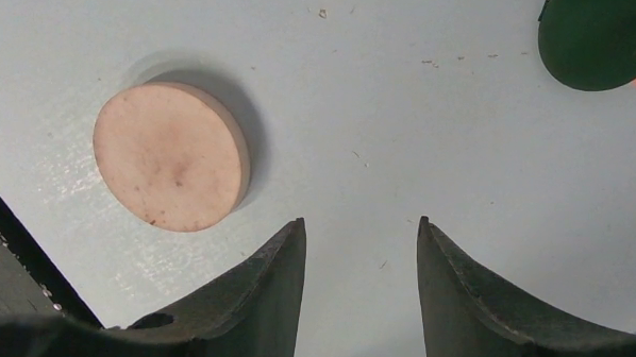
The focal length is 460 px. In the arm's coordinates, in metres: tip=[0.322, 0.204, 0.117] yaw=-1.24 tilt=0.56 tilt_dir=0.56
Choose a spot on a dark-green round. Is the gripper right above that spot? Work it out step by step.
Dark-green round: at (606, 13)
Spot straight below the gripper: (387, 143)
Error right in the image ≈ 0.093 m
Error up in the image ≈ 0.067 m
Image right, in the arm's axes = (cos(yaw), sin(yaw)) = (cos(-1.24), sin(-1.24)) = (0.325, -0.946)
Image up, in the arm's axes = (-sin(yaw), cos(yaw)) = (0.946, 0.325)
Move = error right × image right + error up × image up = 0.093 × (0.325, -0.946) + 0.067 × (0.946, 0.325) = (0.094, -0.066) m
Target = tip + move = (0.322, 0.204) + (0.094, -0.066) = (0.416, 0.138) m
Distance to move = √(0.094² + (-0.066)²) = 0.115 m
Lined up (within 0.02 m)? 0.115 ≥ 0.02, so no
